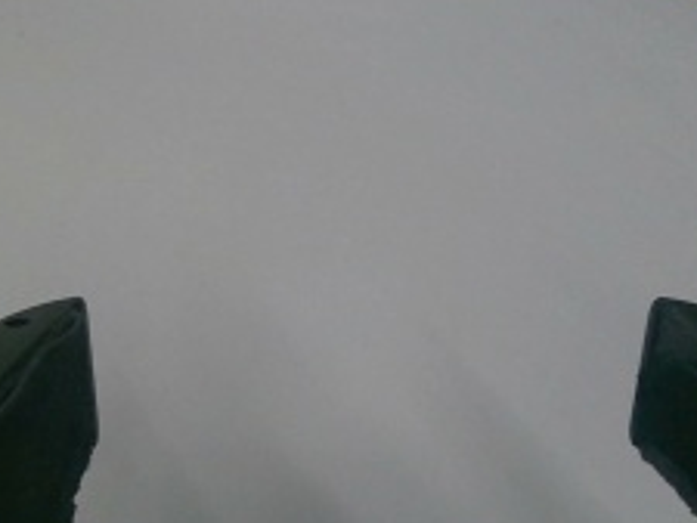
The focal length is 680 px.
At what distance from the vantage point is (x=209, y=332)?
0.147m

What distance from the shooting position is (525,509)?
141 mm

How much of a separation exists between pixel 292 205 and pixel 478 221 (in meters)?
0.057

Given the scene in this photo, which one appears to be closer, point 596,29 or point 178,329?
point 178,329

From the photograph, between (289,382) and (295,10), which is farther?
(295,10)

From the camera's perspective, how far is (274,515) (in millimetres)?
124

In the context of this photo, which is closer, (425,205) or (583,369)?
(583,369)

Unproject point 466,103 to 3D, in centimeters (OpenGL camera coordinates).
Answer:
(4.2, 5.6, -24.5)

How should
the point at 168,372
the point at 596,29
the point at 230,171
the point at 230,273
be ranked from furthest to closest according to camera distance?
1. the point at 596,29
2. the point at 230,171
3. the point at 230,273
4. the point at 168,372

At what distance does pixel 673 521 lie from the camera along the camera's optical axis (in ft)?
0.493

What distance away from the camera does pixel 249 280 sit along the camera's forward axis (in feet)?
0.528

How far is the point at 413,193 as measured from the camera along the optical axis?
20.1 centimetres

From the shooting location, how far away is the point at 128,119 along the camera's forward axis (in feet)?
0.613

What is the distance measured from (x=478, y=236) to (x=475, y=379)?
5.1 centimetres

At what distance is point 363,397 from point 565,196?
0.113 metres

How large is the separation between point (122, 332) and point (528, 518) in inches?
3.69

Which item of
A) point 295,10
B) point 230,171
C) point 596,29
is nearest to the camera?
point 230,171

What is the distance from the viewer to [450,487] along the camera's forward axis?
139 mm

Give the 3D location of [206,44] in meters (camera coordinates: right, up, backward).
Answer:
(-0.047, 0.072, -0.223)

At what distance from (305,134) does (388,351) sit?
7.9 centimetres

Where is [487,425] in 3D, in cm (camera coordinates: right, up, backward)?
(3.1, -3.7, -15.3)

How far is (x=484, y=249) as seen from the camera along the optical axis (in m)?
0.194

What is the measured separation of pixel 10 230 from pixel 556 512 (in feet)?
0.445
